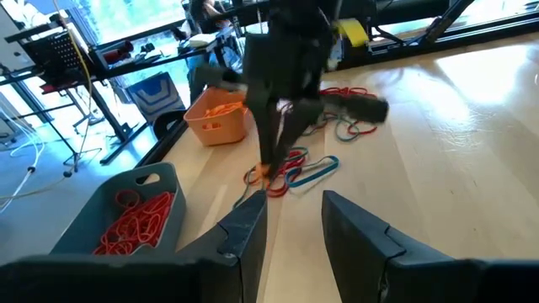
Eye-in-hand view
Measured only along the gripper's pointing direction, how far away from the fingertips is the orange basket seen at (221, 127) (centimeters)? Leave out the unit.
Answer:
33.7
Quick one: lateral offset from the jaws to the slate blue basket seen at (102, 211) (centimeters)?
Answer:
21.6 to the left
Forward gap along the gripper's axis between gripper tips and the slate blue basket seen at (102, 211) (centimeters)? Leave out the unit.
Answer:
18.7
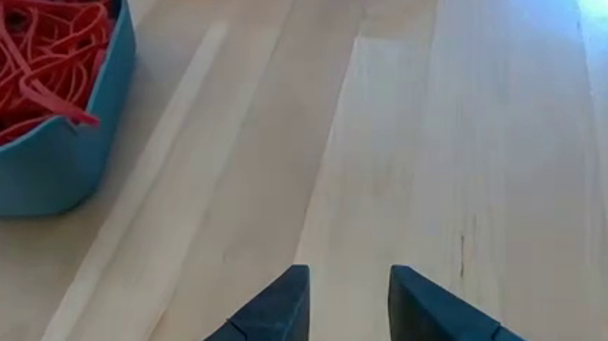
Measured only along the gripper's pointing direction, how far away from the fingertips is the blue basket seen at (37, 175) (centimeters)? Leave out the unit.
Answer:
8.6
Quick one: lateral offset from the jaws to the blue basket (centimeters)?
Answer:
12.3 to the left
